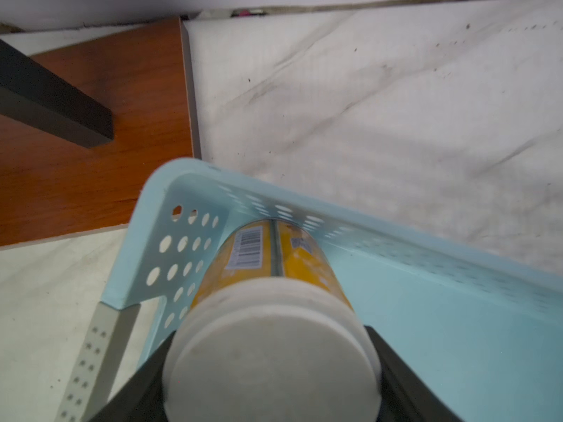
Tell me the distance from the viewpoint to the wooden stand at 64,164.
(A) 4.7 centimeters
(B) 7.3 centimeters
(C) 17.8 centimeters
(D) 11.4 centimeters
C
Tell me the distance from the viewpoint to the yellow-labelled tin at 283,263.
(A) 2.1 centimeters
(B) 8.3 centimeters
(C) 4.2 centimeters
B
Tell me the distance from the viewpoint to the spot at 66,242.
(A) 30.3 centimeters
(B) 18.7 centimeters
B
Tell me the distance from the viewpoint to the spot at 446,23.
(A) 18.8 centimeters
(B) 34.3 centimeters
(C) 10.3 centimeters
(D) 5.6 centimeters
A
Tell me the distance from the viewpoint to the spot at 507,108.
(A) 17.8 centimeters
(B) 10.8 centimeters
A
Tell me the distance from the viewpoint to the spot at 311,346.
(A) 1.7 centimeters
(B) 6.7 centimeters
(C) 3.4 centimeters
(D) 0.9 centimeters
B
